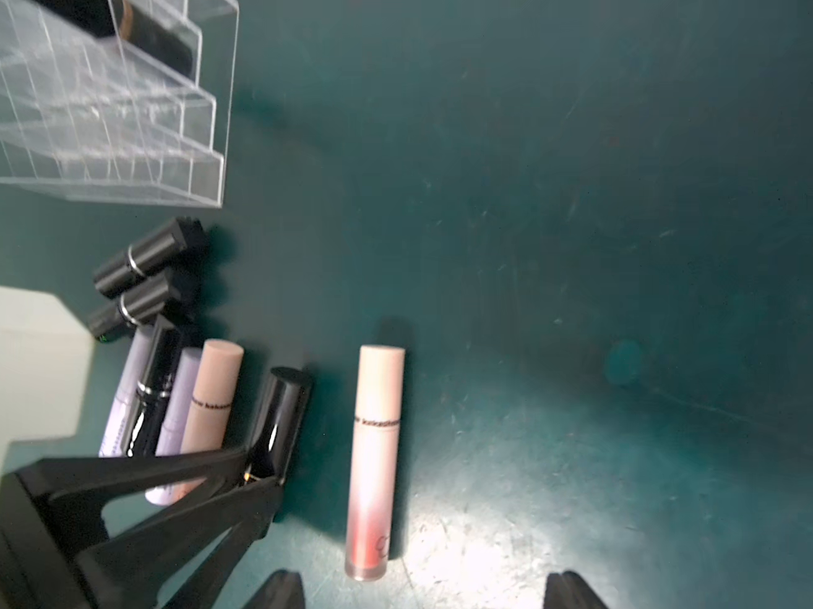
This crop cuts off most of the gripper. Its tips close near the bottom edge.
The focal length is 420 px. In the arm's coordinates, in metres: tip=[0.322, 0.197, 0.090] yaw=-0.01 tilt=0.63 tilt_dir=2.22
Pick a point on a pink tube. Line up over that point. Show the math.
Pink tube: pixel (383, 360)
Spot straight below the gripper: (498, 499)
Error right in the image ≈ -0.045 m
Error up in the image ≈ 0.053 m
Image right, in the arm's axes = (cos(yaw), sin(yaw)) = (cos(-0.01), sin(-0.01)) = (1.000, -0.010)
Image up, in the arm's axes = (-sin(yaw), cos(yaw)) = (0.010, 1.000)
Move = error right * image right + error up * image up = -0.045 * (1.000, -0.010) + 0.053 * (0.010, 1.000) = (-0.044, 0.053) m
Target = tip + move = (0.322, 0.197) + (-0.044, 0.053) = (0.278, 0.250) m
Length of the move = sqrt((-0.044)^2 + 0.053^2) = 0.069 m
Lined up to begin with (within 0.02 m)? 0.069 >= 0.02, so no
